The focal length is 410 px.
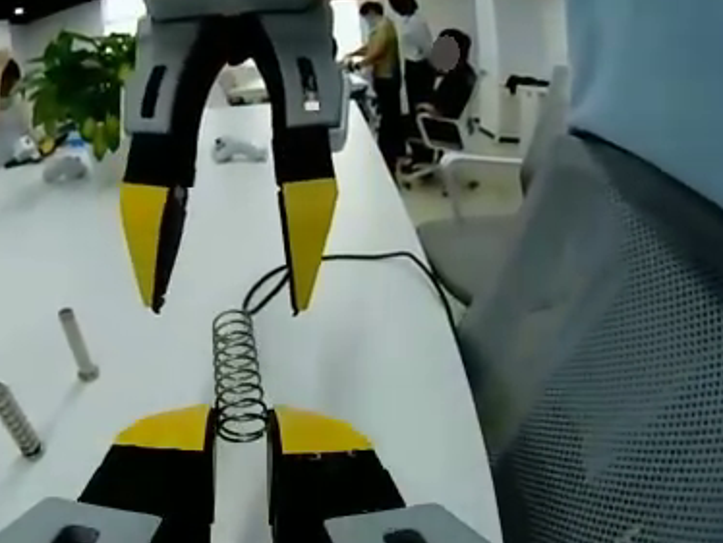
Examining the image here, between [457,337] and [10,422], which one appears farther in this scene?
[457,337]

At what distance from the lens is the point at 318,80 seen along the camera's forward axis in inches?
5.98

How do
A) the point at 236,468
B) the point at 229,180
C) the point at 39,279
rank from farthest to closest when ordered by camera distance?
the point at 229,180, the point at 39,279, the point at 236,468

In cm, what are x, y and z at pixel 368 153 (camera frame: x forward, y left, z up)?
(83.9, -2.0, 24.5)

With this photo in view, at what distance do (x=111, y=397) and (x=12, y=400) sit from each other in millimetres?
78

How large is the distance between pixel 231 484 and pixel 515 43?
461.3cm

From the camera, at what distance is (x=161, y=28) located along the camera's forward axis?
0.461 feet

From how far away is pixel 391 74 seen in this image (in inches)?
126.54

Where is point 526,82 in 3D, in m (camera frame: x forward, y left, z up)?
(3.643, -1.815, 1.806)

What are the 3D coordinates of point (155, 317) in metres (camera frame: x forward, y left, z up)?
(0.316, 0.173, -0.044)

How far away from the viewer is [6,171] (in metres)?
0.87

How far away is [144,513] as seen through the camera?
55 millimetres

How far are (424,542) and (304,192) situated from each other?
0.402 ft

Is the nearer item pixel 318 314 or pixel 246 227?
pixel 318 314

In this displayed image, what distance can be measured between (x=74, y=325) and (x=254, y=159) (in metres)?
0.63

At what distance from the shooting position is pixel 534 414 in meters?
0.25

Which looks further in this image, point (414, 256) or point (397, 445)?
point (414, 256)

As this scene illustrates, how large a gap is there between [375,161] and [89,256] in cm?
54.6

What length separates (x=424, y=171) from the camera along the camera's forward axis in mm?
3265

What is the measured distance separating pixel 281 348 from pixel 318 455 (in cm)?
22.0

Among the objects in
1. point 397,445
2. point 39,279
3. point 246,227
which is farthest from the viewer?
point 246,227

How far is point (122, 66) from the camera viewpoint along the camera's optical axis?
1.895 ft

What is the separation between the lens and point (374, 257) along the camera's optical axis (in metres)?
0.42
